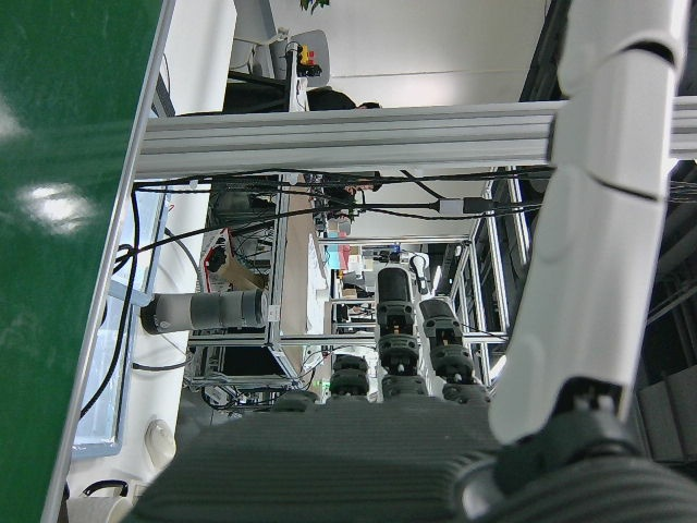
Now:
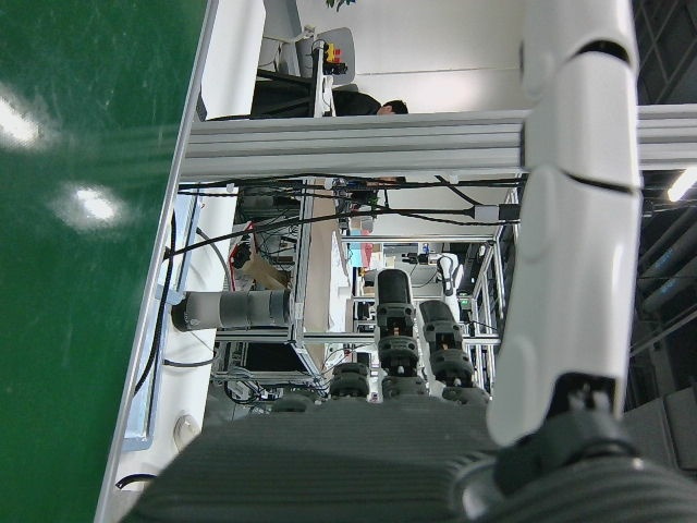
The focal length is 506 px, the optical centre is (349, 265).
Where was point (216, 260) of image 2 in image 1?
[187, 262]
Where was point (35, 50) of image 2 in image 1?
out of view
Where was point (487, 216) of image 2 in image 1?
[452, 209]
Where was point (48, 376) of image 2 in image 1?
out of view
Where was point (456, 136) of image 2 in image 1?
[420, 130]
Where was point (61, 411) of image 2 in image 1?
[2, 406]
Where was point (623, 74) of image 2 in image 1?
moved
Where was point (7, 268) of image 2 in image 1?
out of view
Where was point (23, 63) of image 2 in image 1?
out of view
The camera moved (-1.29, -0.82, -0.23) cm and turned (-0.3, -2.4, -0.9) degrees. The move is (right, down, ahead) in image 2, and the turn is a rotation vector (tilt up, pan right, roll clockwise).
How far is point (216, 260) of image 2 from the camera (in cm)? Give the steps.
Match in image 1: (187, 262)
Lens distortion: small
Without the rotation = (187, 262) rotated by (0.3, 2.4, 0.9) degrees = (210, 257)
Disparity in x = 210 − 216 = -6 px, too small to triangulate
Depth by eye ≈ 118.6 cm
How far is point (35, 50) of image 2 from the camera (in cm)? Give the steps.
Match in image 1: out of view, so can't triangulate
Depth by eye ≈ 20.2 cm
